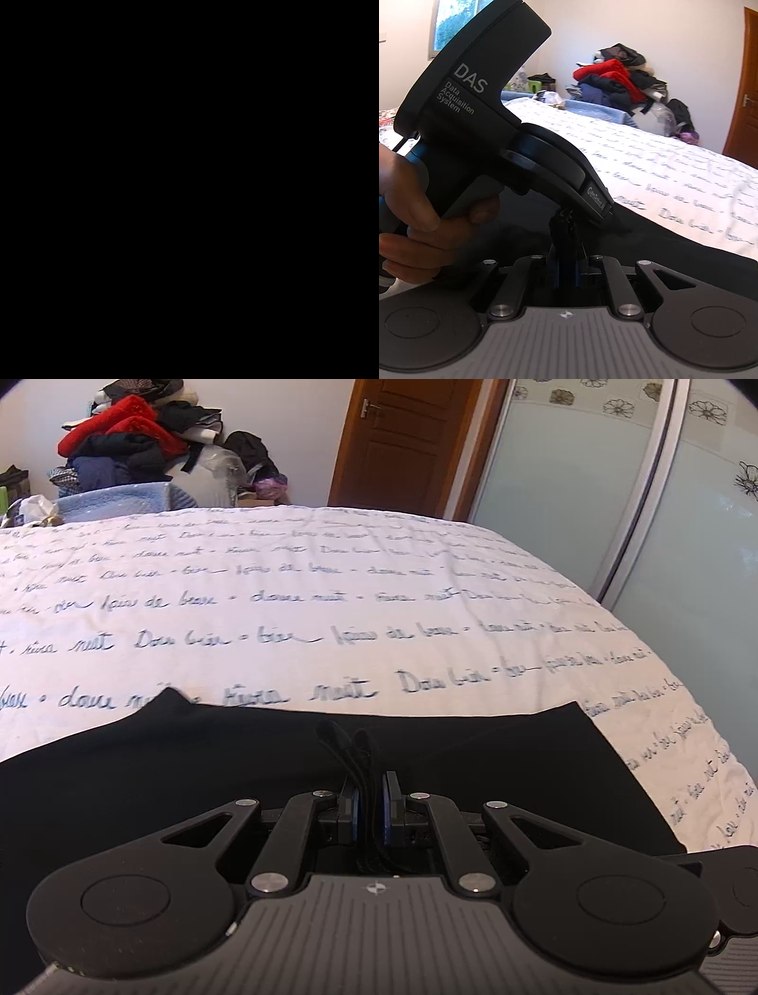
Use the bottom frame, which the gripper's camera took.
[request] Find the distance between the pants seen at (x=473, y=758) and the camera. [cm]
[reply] It's roughly 20.4 cm from the lens.
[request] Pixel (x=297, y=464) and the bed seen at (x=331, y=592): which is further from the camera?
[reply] It's pixel (x=297, y=464).
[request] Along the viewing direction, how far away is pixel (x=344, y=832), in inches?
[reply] Close to 3.9 in.
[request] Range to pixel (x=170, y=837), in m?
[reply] Somewhere near 0.070 m.
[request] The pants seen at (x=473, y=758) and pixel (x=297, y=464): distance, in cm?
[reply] My estimate is 243.2 cm.
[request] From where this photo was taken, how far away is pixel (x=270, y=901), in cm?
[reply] Close to 5.3 cm.
